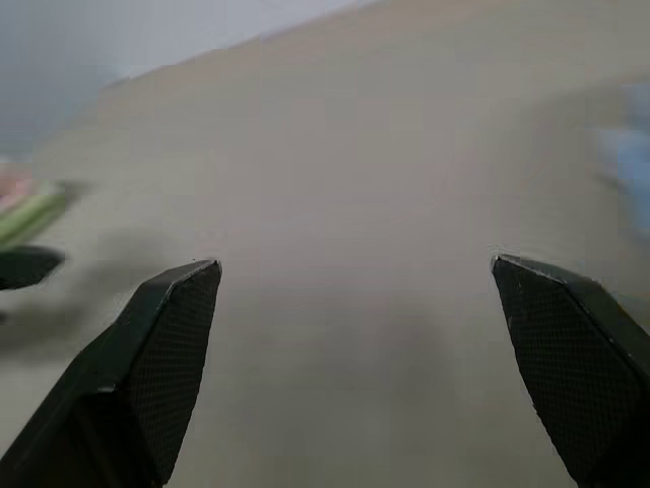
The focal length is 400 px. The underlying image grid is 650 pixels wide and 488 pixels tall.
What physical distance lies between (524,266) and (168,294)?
7.3 cm

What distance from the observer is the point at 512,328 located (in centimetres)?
9.2

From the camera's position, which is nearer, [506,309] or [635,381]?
[635,381]

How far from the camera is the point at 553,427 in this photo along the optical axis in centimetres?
7.5

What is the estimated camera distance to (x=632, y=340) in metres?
0.06

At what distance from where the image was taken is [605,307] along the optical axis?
0.223ft

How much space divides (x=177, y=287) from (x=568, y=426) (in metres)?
0.07

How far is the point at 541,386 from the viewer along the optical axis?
0.08 metres

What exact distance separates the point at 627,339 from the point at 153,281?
0.266ft

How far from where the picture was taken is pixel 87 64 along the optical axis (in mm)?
900

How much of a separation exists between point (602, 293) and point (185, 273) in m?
0.08

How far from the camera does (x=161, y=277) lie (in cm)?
7.9

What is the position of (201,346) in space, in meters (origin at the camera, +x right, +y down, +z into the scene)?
(-0.025, 0.022, 0.086)

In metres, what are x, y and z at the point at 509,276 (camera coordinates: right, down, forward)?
(0.044, 0.008, 0.093)

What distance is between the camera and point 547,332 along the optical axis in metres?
0.08

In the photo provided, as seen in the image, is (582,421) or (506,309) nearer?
(582,421)

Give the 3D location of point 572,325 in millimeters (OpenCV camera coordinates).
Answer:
(44, 15, 70)

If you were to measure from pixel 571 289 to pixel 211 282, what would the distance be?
0.246 ft

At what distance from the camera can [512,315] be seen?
0.301 ft
